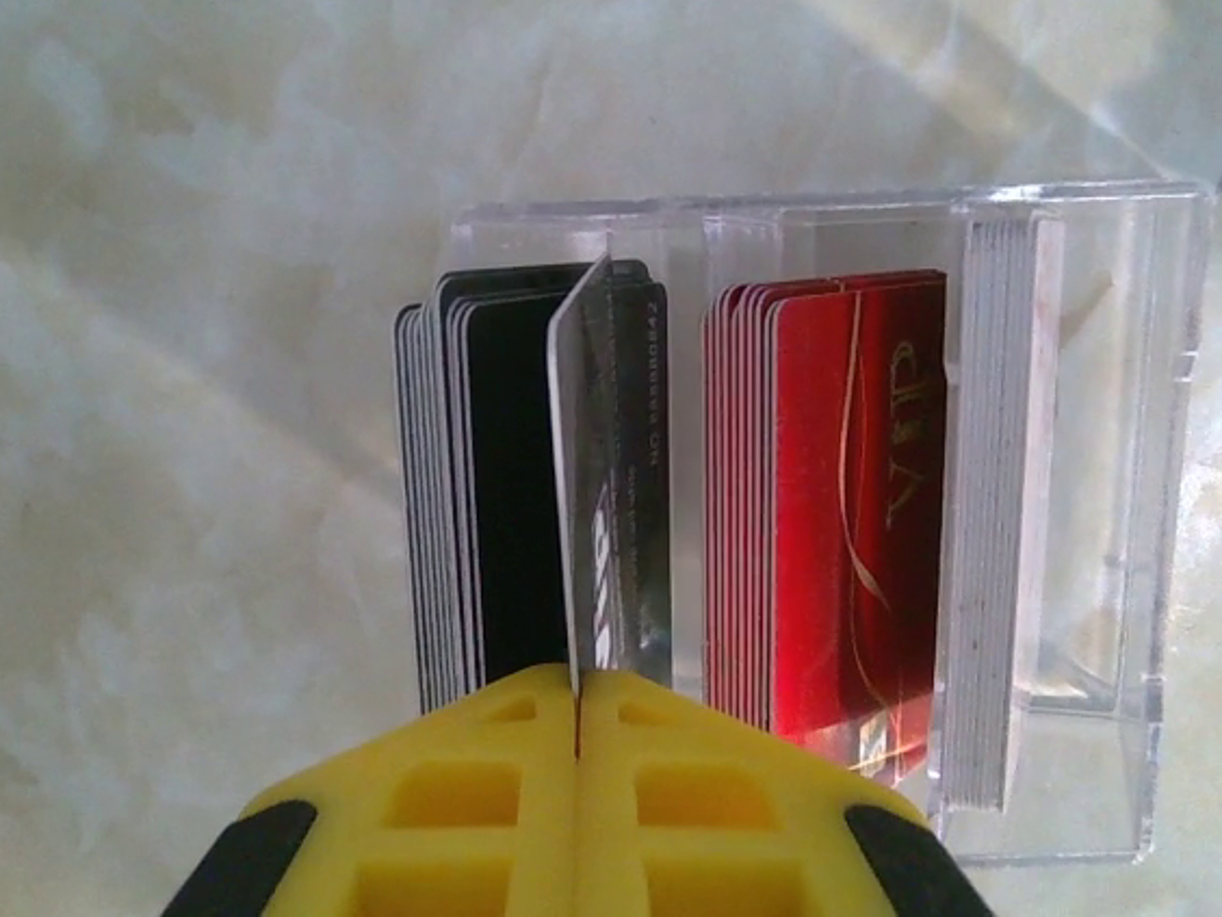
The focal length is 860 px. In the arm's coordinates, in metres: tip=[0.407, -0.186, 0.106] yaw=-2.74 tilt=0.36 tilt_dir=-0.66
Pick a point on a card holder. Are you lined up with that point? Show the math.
Card holder: pixel (1075, 278)
Where the gripper would land: (655, 507)
Offset right in the image: about 0.077 m
Offset up in the image: about 0.049 m
Image right, in the arm's axes = (cos(yaw), sin(yaw)) = (cos(-2.74), sin(-2.74)) = (-0.920, -0.391)
Image up, in the arm's axes = (-sin(yaw), cos(yaw)) = (0.391, -0.920)
Move = offset right * image right + offset up * image up = 0.077 * (-0.920, -0.391) + 0.049 * (0.391, -0.920) = (-0.052, -0.075) m
Goal = tip + move = (0.407, -0.186) + (-0.052, -0.075) = (0.355, -0.261) m
Distance to move = sqrt((-0.052)^2 + (-0.075)^2) = 0.091 m
Lined up (within 0.02 m)? 0.091 >= 0.02, so no
